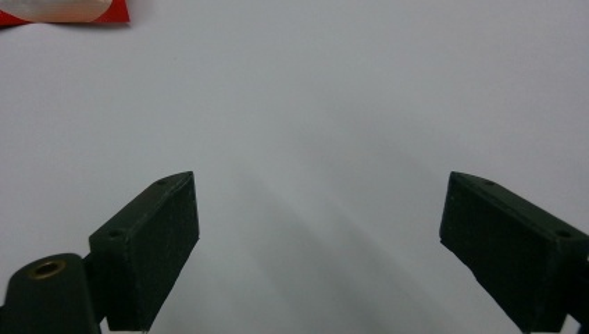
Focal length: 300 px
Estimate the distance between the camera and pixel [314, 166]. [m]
From the lens, pixel [314, 166] is about 0.154 metres away.

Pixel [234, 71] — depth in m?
From the lens, pixel [234, 71] is about 0.185 metres away.

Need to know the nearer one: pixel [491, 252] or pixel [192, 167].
Of pixel [192, 167] and pixel [491, 252], the one nearer the lens is pixel [491, 252].

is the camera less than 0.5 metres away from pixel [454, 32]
Yes.

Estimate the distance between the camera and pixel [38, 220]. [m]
Judging by eye, pixel [38, 220] is 0.130 metres from the camera.

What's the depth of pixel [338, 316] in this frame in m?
Seen from the camera, pixel [338, 316] lies at a depth of 0.119 metres.

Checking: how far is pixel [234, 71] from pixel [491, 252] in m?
A straight line from pixel [234, 71] to pixel [491, 252] would be 0.160 metres long.

